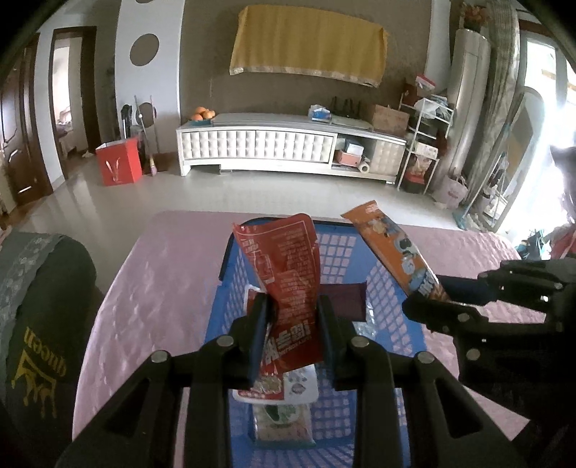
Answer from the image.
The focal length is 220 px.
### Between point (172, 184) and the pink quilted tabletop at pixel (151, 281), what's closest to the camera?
The pink quilted tabletop at pixel (151, 281)

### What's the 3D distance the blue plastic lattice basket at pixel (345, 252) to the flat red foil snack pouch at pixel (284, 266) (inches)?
6.5 inches

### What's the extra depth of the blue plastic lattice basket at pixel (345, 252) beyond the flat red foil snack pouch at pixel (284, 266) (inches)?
5.9 inches

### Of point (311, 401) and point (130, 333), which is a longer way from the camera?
Point (130, 333)

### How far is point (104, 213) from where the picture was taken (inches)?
42.2 inches

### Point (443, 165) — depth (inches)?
56.6 inches

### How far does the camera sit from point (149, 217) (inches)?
42.9 inches

